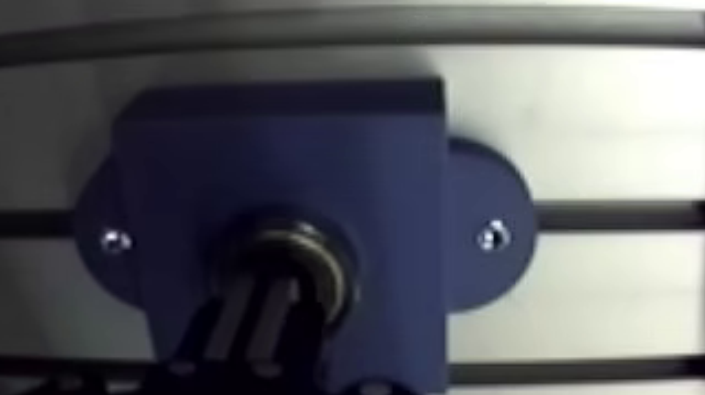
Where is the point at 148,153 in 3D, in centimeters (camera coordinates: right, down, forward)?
(-4.6, -1.0, 18.6)

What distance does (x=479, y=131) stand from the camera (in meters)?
0.203

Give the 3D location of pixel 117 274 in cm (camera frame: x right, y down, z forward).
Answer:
(-6.2, 2.0, 21.8)

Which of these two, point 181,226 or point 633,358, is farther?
point 633,358

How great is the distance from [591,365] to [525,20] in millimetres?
104

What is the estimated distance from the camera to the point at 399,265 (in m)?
0.193

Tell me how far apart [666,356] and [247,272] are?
0.125m

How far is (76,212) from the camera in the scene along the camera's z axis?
0.212 metres

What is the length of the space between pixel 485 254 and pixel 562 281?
28 mm

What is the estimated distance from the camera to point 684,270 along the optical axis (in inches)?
8.47

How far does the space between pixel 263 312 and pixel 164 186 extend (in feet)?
0.146

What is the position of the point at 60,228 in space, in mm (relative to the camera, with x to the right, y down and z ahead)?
(-83, 8, 230)

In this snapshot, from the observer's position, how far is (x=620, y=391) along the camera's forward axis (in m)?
0.235

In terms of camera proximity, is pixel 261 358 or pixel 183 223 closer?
pixel 261 358

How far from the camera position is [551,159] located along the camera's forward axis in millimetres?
205

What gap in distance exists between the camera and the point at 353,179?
18.5cm

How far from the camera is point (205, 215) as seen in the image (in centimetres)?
19.1

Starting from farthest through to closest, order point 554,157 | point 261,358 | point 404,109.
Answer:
point 554,157
point 404,109
point 261,358

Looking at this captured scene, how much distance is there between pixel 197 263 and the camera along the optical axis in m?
0.196

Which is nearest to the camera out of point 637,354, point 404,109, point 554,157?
point 404,109

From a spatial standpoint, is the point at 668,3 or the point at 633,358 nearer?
the point at 668,3

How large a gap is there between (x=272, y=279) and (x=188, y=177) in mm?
32

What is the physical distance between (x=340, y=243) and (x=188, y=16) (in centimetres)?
6.6
